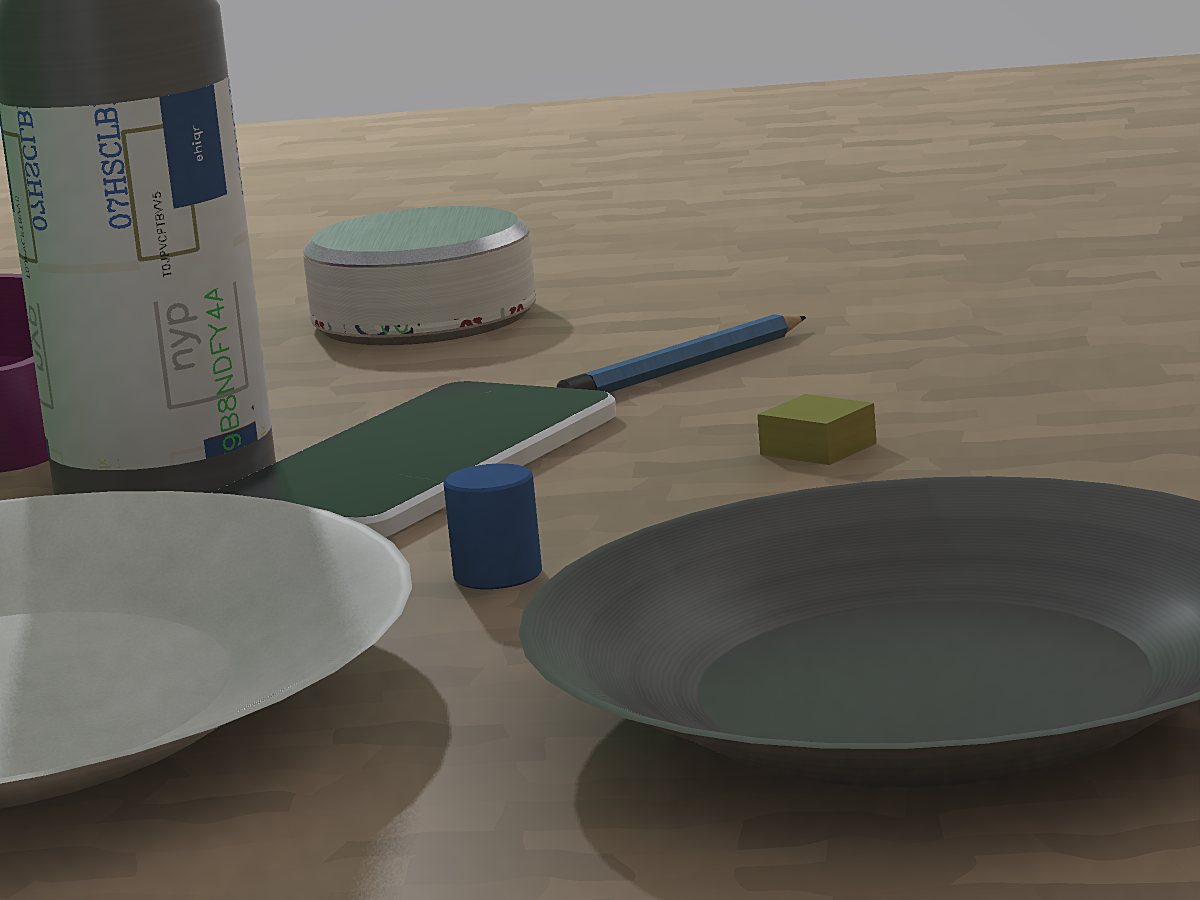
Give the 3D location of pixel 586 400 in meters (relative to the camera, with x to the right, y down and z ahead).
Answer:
(-0.004, -0.016, 0.937)

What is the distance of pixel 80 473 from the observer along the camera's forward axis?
2.911 feet

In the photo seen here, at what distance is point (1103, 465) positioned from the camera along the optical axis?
2.787 feet

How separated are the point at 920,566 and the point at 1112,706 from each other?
0.099 m

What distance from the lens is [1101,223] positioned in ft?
3.804

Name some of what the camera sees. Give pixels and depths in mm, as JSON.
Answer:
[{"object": "phone", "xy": [425, 447], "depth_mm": 900}, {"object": "can", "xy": [419, 275], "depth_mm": 1054}]

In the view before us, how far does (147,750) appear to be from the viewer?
639 mm

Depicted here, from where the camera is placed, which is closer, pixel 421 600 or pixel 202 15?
pixel 421 600

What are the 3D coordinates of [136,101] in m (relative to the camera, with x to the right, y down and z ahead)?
(-0.135, -0.101, 0.851)

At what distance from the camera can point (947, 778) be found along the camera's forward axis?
2.063 ft

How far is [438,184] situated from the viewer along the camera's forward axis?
4.472ft

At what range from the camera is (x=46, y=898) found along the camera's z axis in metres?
0.619

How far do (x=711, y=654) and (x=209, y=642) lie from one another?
0.443 feet

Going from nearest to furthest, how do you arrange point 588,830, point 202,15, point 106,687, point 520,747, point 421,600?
point 588,830 < point 520,747 < point 106,687 < point 421,600 < point 202,15

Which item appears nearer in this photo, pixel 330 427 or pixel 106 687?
pixel 106 687

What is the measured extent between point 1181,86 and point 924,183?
0.237 m

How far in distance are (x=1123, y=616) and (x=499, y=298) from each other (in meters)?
0.407

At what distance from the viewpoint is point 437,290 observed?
3.467ft
